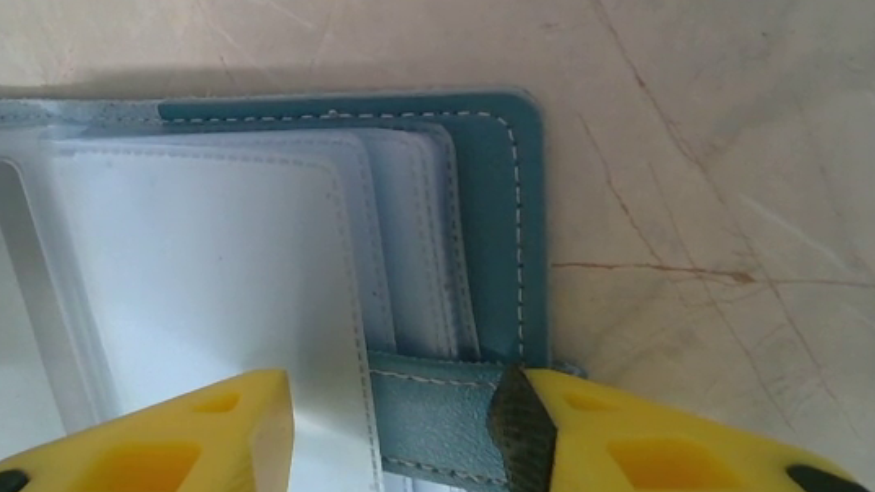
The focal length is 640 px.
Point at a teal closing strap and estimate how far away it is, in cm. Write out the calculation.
Position in the image: (434, 416)
Edges: (377, 424), (488, 424)
Apparent size = 488 - 377 = 111 px
Actual size ~ 1.7 cm
Distance = focal length * actual size / apparent size = 640 * 1.7 / 111 = 9.8 cm
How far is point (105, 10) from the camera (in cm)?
10.3
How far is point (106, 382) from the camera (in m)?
0.118
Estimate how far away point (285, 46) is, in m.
0.093
